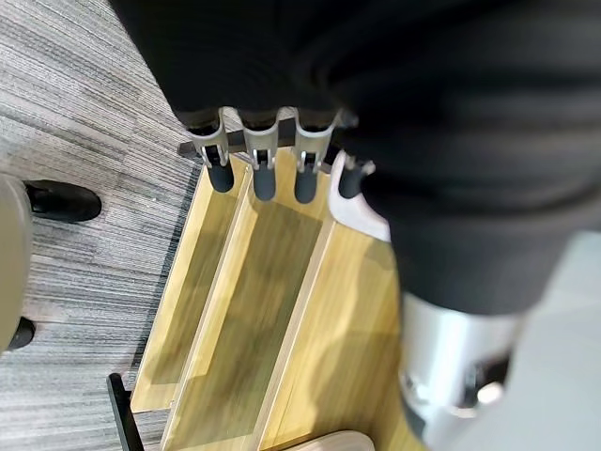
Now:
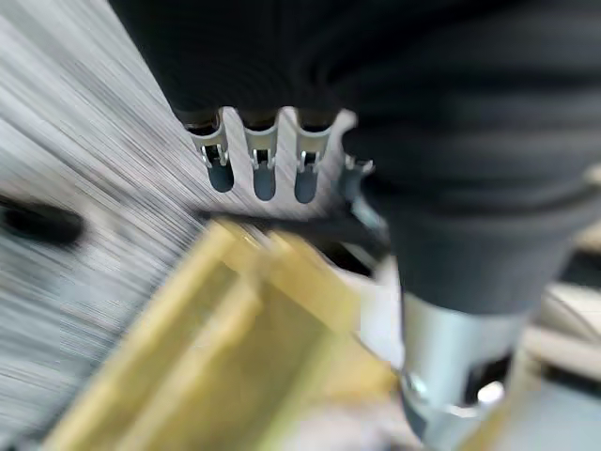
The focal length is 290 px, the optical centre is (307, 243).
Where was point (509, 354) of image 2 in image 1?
on the gripper
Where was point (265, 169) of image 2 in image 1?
on the gripper
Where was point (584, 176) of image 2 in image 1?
on the gripper
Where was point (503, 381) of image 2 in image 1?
on the gripper
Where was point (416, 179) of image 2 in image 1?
on the gripper
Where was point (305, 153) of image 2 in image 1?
on the gripper
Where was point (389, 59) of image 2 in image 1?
on the gripper
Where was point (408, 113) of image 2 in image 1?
on the gripper
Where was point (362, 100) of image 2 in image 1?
on the gripper
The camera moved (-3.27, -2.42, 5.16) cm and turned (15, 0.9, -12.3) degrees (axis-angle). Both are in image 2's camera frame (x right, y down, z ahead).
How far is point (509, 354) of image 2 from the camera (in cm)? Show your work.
Same point in image 1: it moves with the camera, so can't triangulate
Estimated depth ≈ 6.6 cm
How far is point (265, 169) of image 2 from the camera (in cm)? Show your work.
Same point in image 1: it moves with the camera, so can't triangulate
Estimated depth ≈ 17.5 cm
